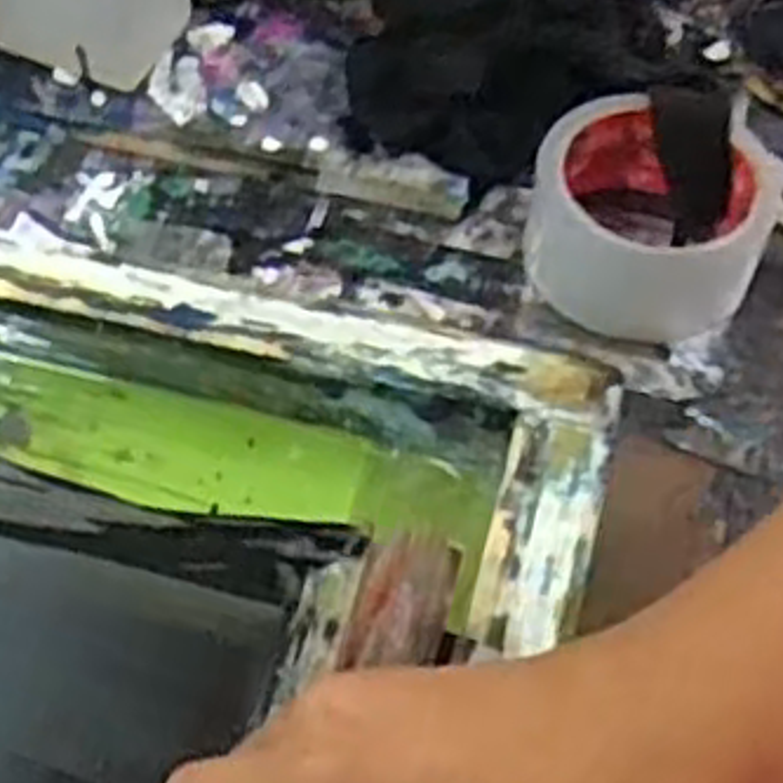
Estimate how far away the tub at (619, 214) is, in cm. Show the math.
Edges: (525, 221), (777, 221)
Real size ≈ 10.4 cm
Size in pixels = 777 − 525 = 252 px
Focal length ≈ 1390 px
Distance = focal length × real size / size in pixels = 1390 × 10.4 / 252 = 57.4 cm
